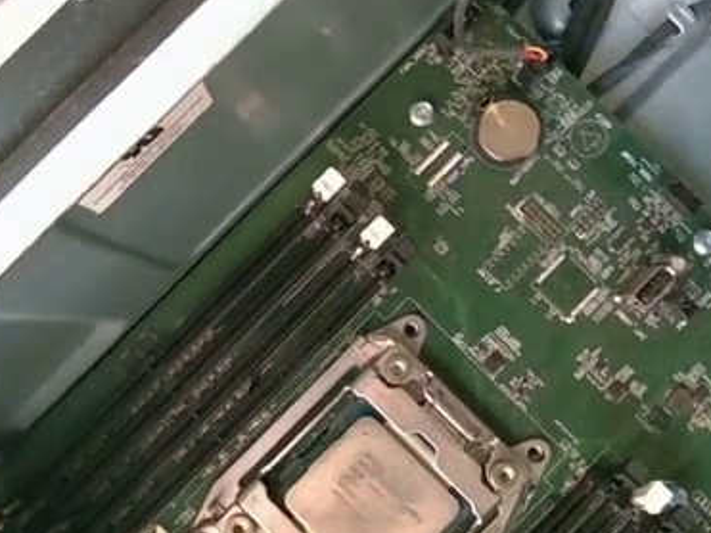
Prompt: Guess how far the point at (388, 213) is from the lens. I need it in millimetres. Tell me briefly.
Response: About 246 millimeters.

Prompt: How long would a straight line from the cpu near (357, 489) to the point at (102, 91) be in millimetres? Tell me briefly.
Response: Just about 167 millimeters.

Prompt: What is the distance between the camera and the point at (43, 213) in millimetres? Tell me briefly.
Response: It's 93 millimeters away.

Prompt: What depth does the camera see the cpu near (357, 489) at in millimetres? Tell me briefly.
Response: 231 millimeters, roughly.

Prompt: How far is the point at (301, 152) located from the point at (43, 213) in millimetres? Tell me briefly.
Response: 153 millimeters

